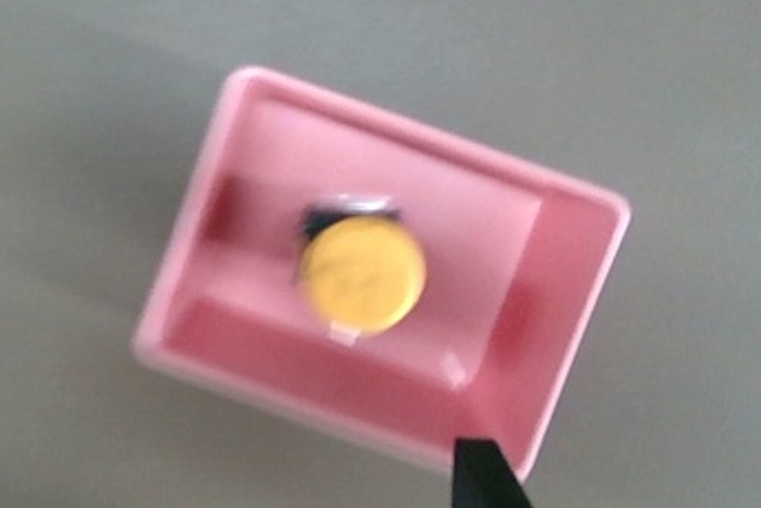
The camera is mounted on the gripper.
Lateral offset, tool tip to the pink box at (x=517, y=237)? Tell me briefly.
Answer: Should be 120 mm right.
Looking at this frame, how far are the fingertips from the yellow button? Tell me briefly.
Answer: My estimate: 128 mm.
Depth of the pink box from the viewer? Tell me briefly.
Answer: 364 mm from the camera.
